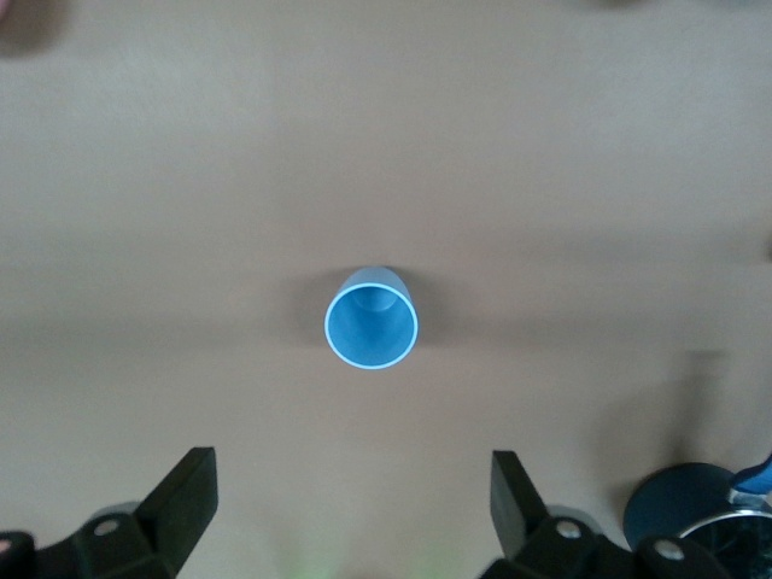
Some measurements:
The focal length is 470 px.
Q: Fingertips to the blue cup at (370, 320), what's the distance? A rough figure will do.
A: roughly 32 cm
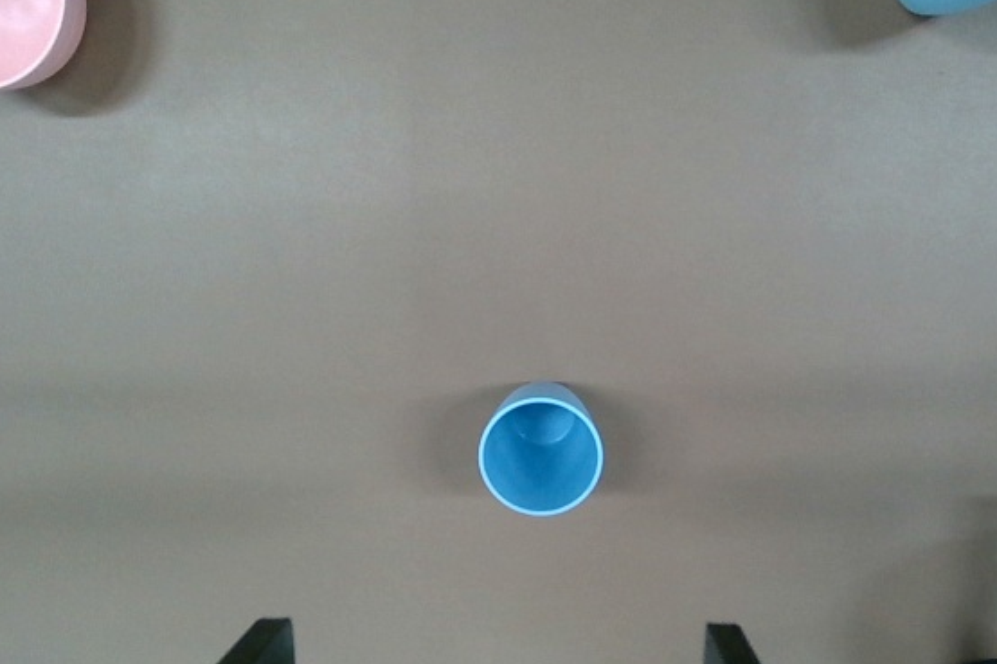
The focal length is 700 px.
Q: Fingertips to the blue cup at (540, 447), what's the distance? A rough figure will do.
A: roughly 38 cm
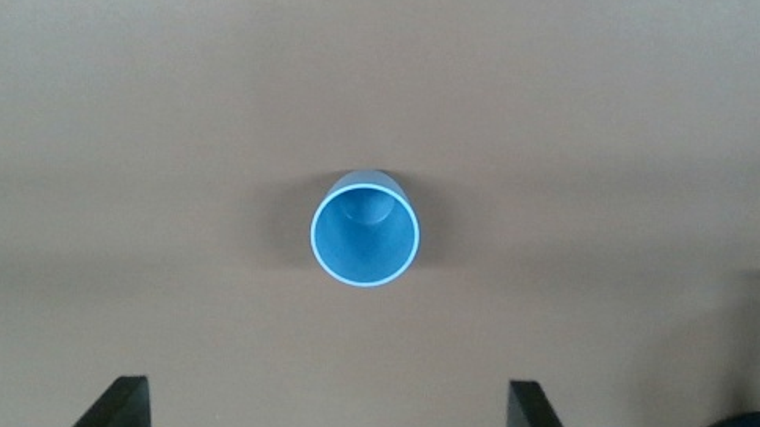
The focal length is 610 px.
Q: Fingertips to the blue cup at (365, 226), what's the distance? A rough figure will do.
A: roughly 38 cm
